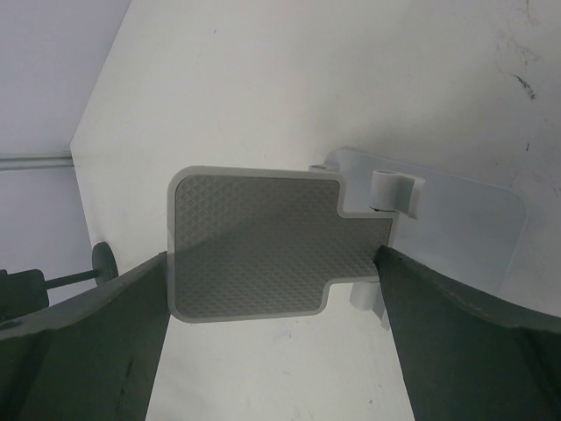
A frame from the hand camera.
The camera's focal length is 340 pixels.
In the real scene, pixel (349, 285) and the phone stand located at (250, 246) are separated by 11.1 cm, point to point.
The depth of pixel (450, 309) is 8.5 cm.
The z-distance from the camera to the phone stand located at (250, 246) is 13.5 cm.
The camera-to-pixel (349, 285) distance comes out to 22.4 cm.
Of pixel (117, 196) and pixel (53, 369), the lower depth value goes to pixel (53, 369).
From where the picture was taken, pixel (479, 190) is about 15.7 cm away.
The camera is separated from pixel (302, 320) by 26.2 cm.
